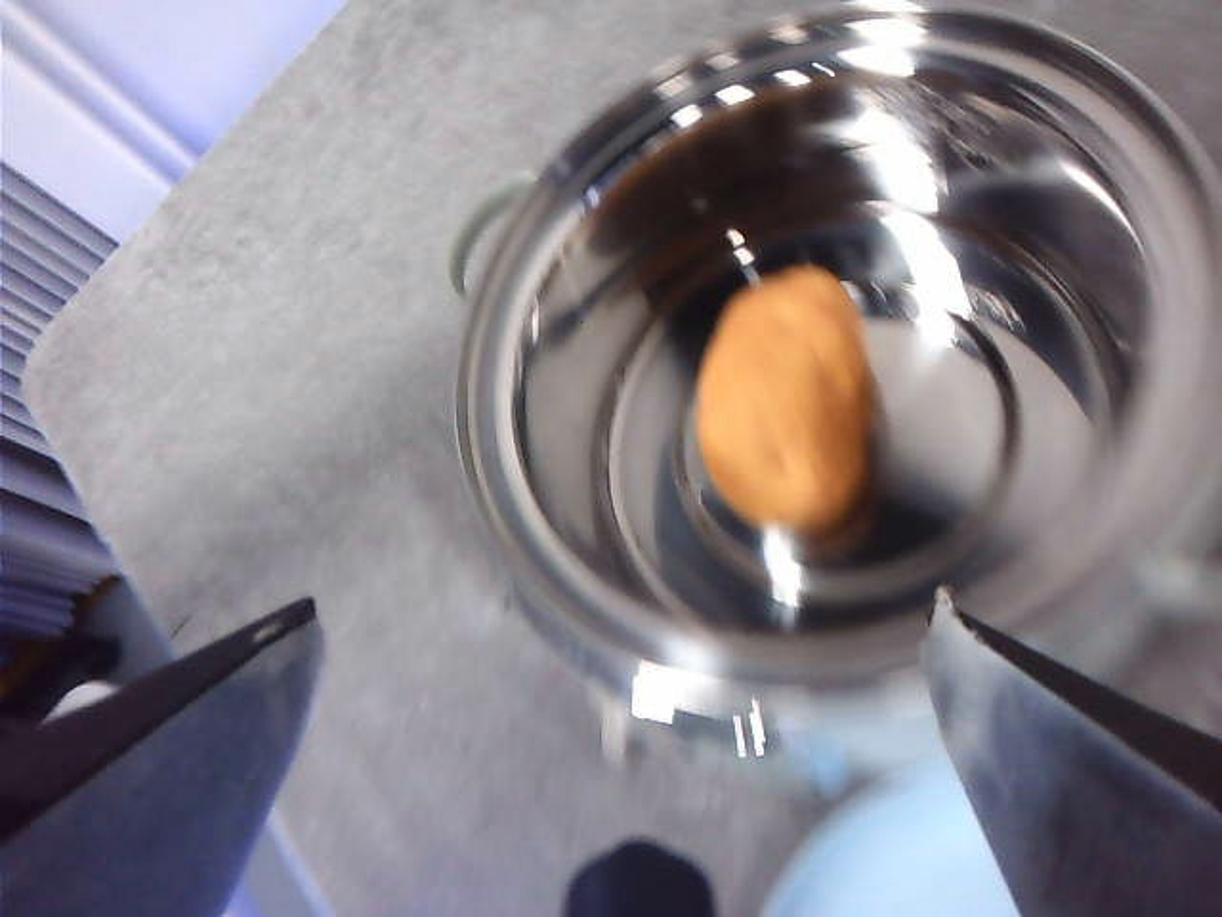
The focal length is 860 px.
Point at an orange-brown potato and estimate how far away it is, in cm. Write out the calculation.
Position in the image: (783, 402)
Edge pixels: (778, 524), (790, 268)
Span in pixels = √((790 - 778)² + (524 - 268)²) = 256 px
Real span ≈ 9.2 cm
Distance = focal length × real span / span in pixels = 860 × 9.2 / 256 = 30.9 cm
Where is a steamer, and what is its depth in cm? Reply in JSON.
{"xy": [516, 478], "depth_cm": 29.3}
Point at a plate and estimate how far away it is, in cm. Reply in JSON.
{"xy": [898, 860], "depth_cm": 30.5}
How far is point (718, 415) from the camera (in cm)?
29.6
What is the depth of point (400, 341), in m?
0.515
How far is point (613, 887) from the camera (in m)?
0.336
